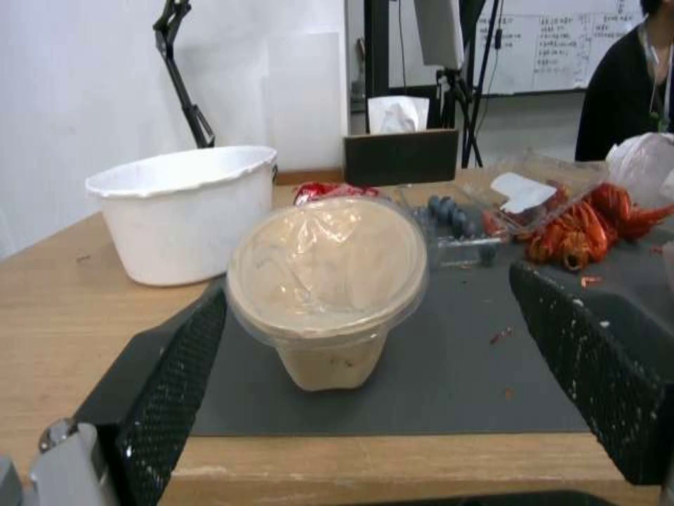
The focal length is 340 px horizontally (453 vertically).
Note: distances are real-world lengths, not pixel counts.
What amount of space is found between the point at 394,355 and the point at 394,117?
20.89 inches

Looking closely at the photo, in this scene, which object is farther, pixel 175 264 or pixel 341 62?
pixel 341 62

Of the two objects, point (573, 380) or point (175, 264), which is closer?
point (573, 380)

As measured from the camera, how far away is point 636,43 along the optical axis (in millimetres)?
1537

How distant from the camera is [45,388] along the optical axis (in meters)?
0.26

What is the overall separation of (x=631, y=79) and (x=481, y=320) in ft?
6.12

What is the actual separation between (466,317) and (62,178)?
3.104 ft

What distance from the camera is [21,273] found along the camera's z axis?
1.463ft

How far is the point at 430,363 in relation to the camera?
9.99 inches

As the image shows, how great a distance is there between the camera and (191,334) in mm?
95

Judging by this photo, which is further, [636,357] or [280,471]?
[280,471]

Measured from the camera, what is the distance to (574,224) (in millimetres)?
394

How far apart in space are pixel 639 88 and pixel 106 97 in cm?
206.6

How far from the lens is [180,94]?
2.174ft

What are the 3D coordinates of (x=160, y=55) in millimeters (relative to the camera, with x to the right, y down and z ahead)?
(-384, -329, 737)

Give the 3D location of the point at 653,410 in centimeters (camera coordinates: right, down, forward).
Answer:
(6.1, 2.2, 6.5)

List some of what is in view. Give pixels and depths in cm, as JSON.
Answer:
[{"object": "beige oval lid", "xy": [328, 263], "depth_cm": 32.0}]

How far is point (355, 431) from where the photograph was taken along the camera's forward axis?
0.21 meters
